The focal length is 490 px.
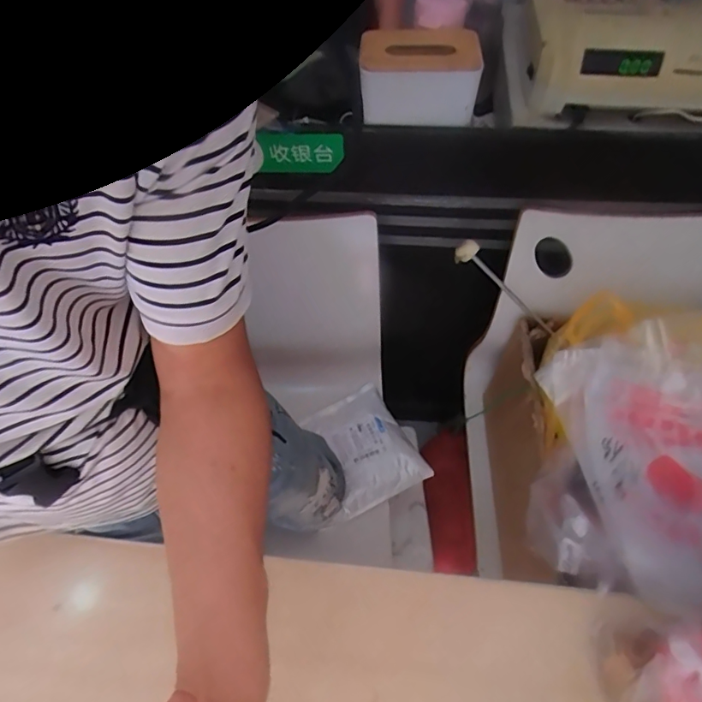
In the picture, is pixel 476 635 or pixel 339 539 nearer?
pixel 476 635

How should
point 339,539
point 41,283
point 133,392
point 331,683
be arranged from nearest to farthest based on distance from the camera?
1. point 41,283
2. point 133,392
3. point 331,683
4. point 339,539

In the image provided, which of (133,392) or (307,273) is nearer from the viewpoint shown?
(133,392)

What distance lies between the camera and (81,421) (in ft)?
1.205

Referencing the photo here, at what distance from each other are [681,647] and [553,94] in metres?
0.627

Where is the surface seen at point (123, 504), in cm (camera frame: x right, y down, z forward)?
(-22.4, 15.1, 48.7)

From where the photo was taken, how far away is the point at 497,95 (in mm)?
784

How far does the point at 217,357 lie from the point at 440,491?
102.0 cm

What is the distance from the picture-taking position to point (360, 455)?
921 mm

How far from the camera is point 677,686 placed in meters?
0.370

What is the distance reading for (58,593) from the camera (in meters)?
0.530

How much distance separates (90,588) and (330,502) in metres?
0.367

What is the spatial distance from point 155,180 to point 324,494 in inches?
23.47

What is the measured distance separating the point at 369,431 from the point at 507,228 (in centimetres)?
43.9

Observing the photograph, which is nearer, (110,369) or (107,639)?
(110,369)

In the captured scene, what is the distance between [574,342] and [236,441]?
52.8 centimetres

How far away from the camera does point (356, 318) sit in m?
0.895

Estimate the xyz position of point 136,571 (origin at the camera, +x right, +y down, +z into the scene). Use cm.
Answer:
(-23.7, 24.3, 54.6)

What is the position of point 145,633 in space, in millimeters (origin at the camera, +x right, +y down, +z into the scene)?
(-211, 292, 510)

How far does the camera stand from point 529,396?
75.8 cm

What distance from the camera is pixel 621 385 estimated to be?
65.3cm

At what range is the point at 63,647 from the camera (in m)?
0.504

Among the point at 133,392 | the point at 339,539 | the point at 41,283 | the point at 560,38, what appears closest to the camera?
the point at 41,283
